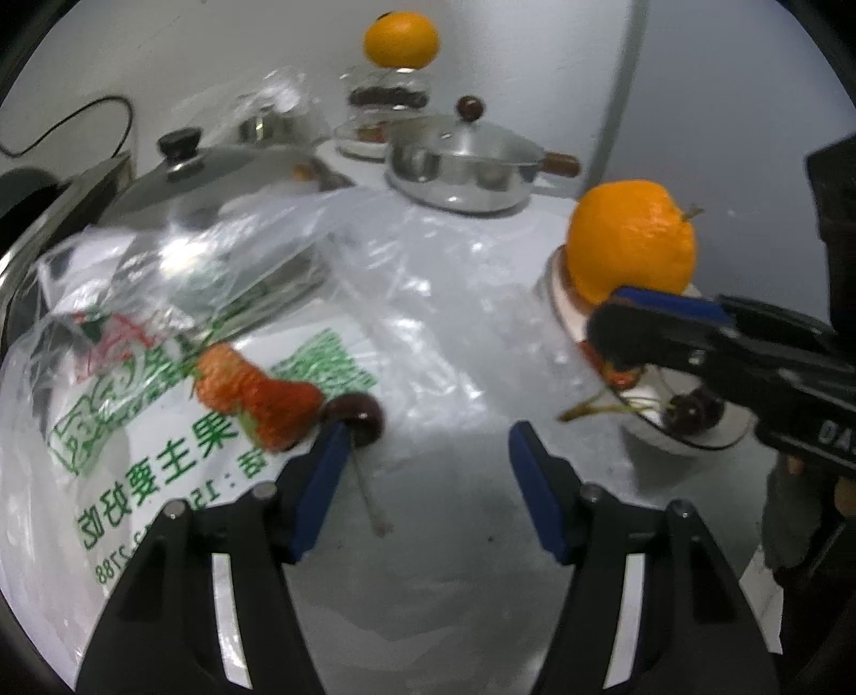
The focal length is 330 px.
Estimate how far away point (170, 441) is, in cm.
12.5
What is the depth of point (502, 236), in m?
0.28
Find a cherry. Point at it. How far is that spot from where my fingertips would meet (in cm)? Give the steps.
Where the fingertips would meet: pixel (426, 432), depth ≈ 13.1 cm
Cherry: pixel (356, 425), depth ≈ 13.0 cm
Ahead = object depth - fingertip depth = 13.0 - 13.1 = -0.1 cm
Right of the fingertips ≈ -2.8 cm
Down from the fingertips ≈ -0.2 cm
Distance = sqrt(ahead^2 + right^2 + down^2) = sqrt((-0.1)^2 + (-2.8)^2 + (-0.2)^2) = 2.8 cm
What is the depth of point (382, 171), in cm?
35.3
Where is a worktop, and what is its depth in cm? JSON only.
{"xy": [482, 546], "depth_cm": 11.7}
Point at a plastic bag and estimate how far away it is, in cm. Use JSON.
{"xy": [225, 332], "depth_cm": 15.9}
